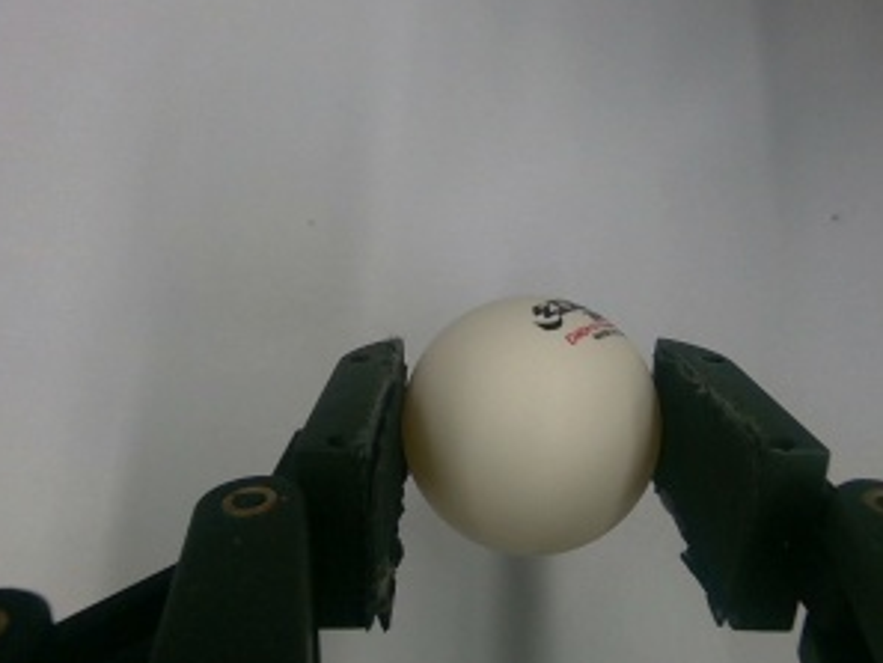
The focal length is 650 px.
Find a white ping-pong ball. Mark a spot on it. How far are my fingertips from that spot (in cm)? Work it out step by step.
Where the fingertips would meet: at (531, 388), depth ≈ 11.2 cm
White ping-pong ball: at (530, 417), depth ≈ 7.3 cm
Ahead = object depth - fingertip depth = 7.3 - 11.2 = -3.9 cm
Right of the fingertips ≈ -0.4 cm
Down from the fingertips ≈ 0.1 cm
Distance = √(ahead² + right² + down²) = √((-3.9)² + (-0.4)² + 0.1²) = 3.9 cm
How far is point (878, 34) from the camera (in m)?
0.18
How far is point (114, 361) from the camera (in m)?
0.17
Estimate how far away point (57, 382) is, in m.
0.17
